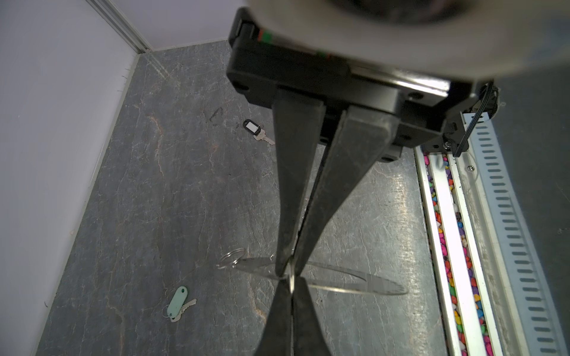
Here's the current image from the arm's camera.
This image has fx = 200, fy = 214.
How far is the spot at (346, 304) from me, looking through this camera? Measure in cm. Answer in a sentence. The range from the camera to the spot at (346, 304) is 31.2cm.
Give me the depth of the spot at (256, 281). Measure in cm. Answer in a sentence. Looking through the camera, the spot at (256, 281) is about 34.7cm away.
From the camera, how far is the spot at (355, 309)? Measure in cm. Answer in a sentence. The camera sees the spot at (355, 309) at a depth of 30.8cm.
